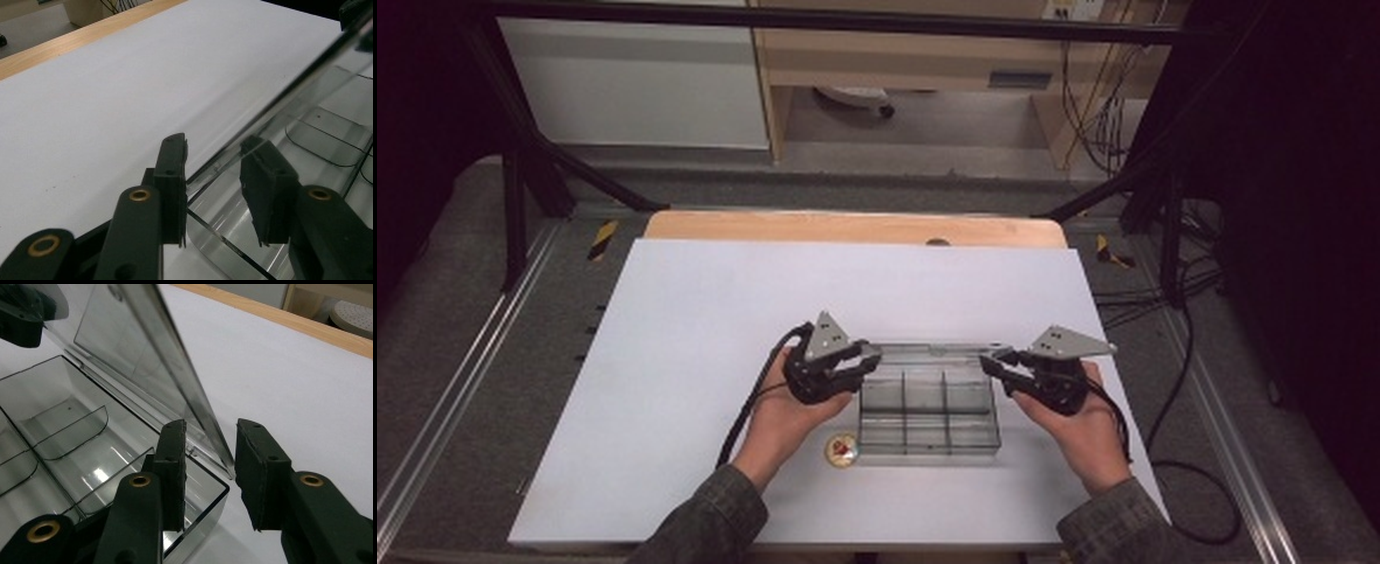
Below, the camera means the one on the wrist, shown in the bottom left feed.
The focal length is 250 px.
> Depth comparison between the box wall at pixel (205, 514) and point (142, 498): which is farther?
That's the box wall at pixel (205, 514).
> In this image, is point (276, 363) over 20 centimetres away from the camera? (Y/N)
Y
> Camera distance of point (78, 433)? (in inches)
Its depth is about 8.4 inches.
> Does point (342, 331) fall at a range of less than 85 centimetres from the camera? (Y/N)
Y
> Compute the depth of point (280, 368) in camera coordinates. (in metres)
Around 0.281 metres.
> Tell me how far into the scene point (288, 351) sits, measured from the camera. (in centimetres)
Its depth is about 30.6 centimetres.
